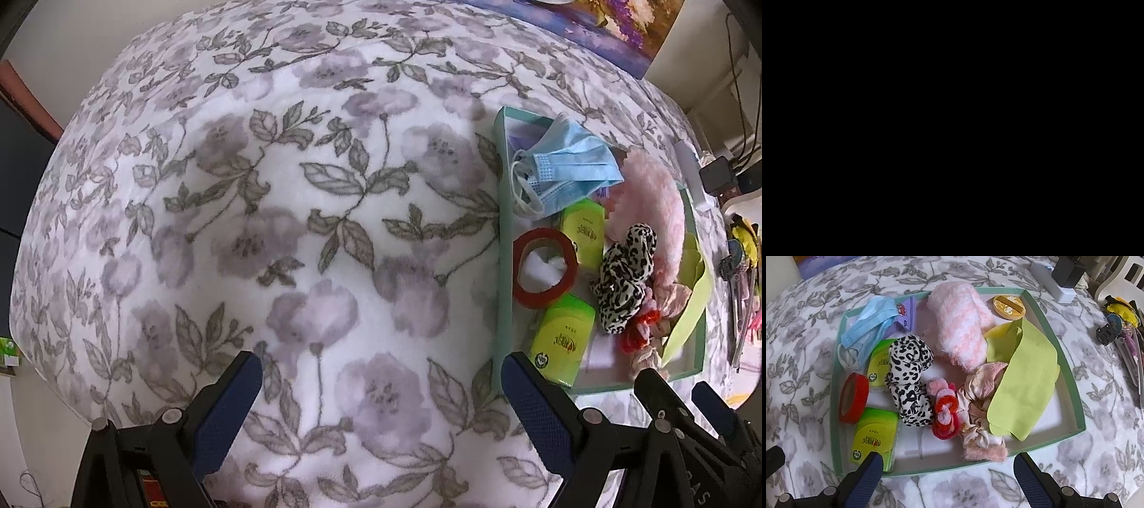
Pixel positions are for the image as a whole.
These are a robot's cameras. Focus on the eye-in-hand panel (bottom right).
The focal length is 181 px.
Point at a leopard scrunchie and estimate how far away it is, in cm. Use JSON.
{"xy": [911, 373], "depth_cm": 15.2}
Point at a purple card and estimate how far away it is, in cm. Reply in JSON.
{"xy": [907, 314], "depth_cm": 21.7}
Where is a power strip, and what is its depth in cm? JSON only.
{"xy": [1053, 282], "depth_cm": 25.1}
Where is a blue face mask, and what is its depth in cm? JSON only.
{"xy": [869, 323], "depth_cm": 17.6}
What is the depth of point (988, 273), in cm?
28.4
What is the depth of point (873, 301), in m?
0.196
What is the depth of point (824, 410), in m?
0.211
